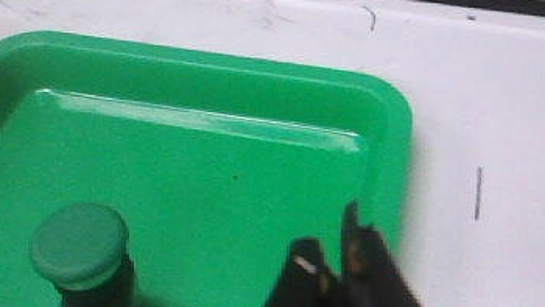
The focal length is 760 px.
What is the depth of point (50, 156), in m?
0.43
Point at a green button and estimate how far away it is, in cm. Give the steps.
Location: (81, 243)
Endpoints: (48, 277), (114, 211)
Span in the image = sqrt((114 - 48)^2 + (277 - 211)^2) = 93 px
Real span: about 3.5 cm
Depth = focal length * real span / span in the image = 760 * 3.5 / 93 = 28.6 cm
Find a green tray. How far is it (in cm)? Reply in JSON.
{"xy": [226, 158], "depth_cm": 43.8}
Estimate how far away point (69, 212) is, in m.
0.31
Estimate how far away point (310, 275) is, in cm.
9.8
